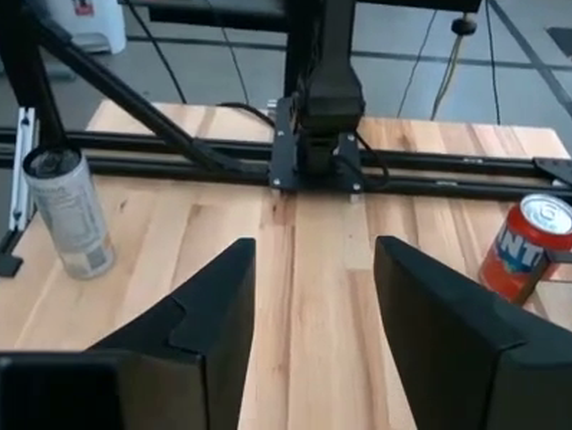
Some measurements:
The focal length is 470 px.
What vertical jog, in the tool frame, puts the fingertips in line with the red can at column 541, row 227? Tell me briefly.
You'd move 14.8 cm down.
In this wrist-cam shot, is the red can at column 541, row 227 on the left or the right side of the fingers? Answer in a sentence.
Relative to the end effector, the red can at column 541, row 227 falls on the right.
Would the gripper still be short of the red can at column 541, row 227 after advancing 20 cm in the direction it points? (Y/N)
Y
